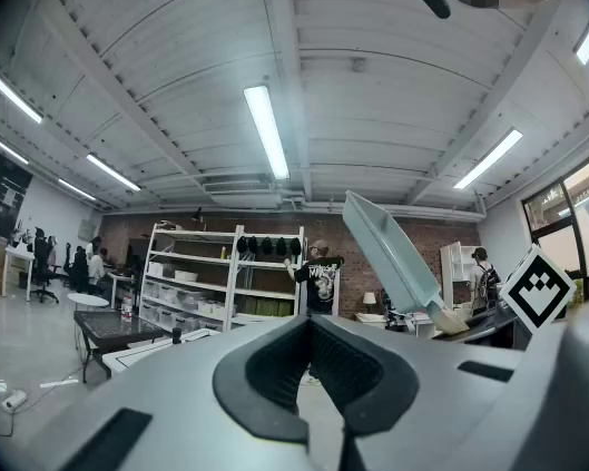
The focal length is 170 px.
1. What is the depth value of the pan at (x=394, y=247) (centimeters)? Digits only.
31.5
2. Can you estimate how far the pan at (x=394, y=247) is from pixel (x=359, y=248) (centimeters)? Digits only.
264.3
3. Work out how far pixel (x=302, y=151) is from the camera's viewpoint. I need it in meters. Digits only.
1.872
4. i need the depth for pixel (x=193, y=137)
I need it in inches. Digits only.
75.5
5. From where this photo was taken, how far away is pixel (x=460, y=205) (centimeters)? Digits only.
257.6
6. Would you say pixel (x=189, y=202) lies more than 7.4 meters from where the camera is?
no
